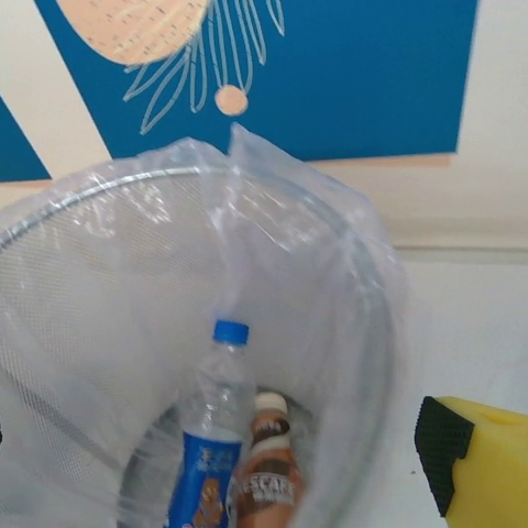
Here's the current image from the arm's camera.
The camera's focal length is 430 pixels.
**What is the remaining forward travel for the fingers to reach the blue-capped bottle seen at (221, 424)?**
About 178 millimeters

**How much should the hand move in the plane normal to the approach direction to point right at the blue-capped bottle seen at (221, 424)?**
12 millimeters right and 192 millimeters down

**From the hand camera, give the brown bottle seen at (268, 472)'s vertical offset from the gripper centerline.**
238 millimeters down

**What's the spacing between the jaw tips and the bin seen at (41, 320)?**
About 244 millimeters

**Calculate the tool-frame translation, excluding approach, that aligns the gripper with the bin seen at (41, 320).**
119 millimeters left and 103 millimeters down

